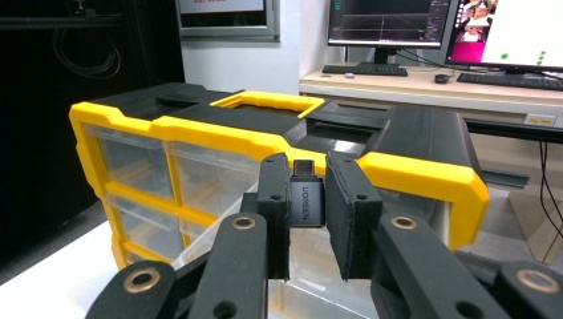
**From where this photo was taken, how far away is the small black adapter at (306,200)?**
9.3 cm

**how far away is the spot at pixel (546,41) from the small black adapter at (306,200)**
166.4 cm

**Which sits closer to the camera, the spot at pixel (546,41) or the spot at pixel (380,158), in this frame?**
the spot at pixel (380,158)

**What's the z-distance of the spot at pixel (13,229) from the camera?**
123.3 cm

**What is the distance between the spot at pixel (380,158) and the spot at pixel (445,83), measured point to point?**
132.8 cm

